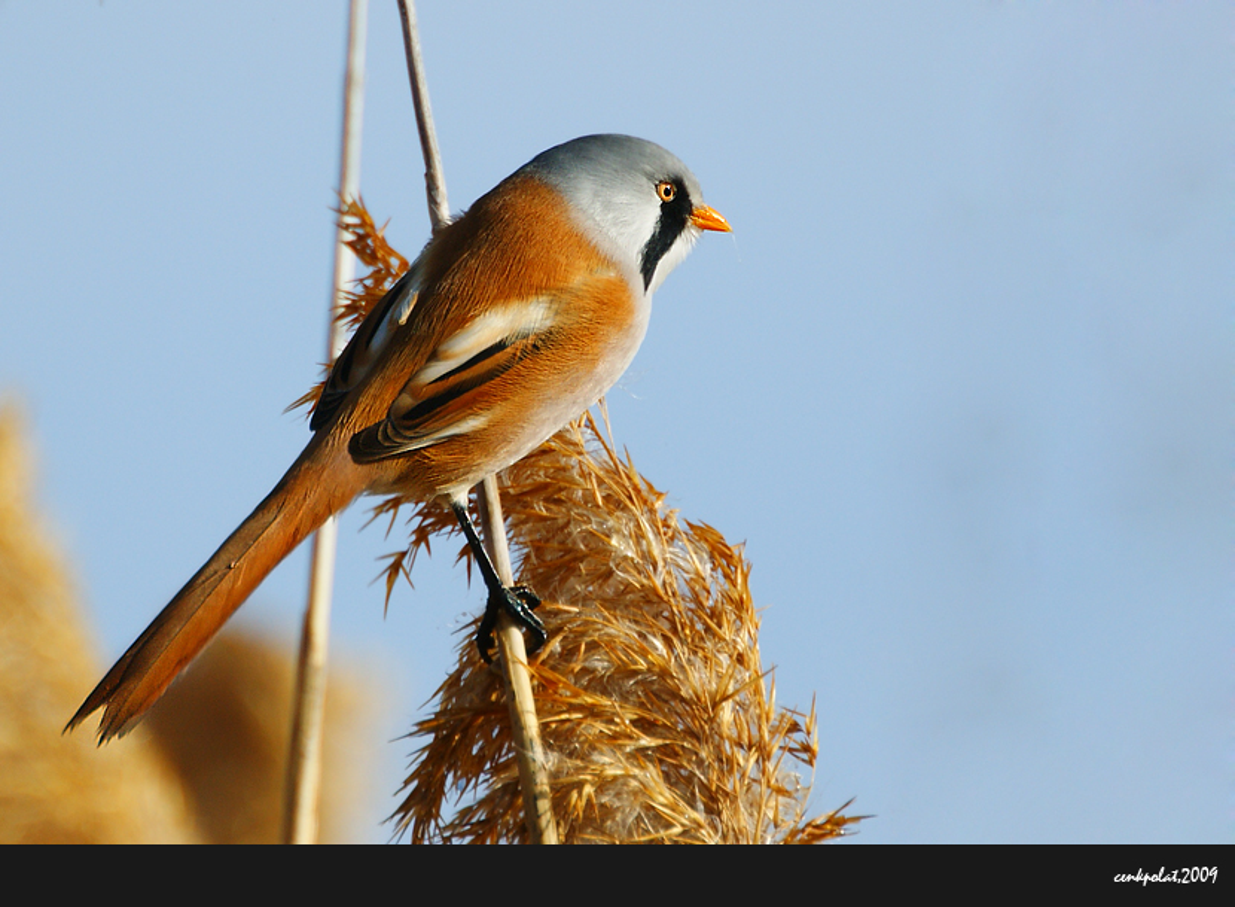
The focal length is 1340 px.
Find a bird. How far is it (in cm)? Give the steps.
Location: (454, 380)
Opposite edges: (101, 733), (677, 161)
Span in the image = √((677 - 101)² + (733 - 161)²) = 812 px
True span ≈ 15.0 cm
Depth = focal length · true span / span in the image = 1340 · 15.0 / 812 = 24.8 cm
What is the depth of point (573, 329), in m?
0.250
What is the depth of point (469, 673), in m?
0.236
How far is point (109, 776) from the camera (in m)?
0.326
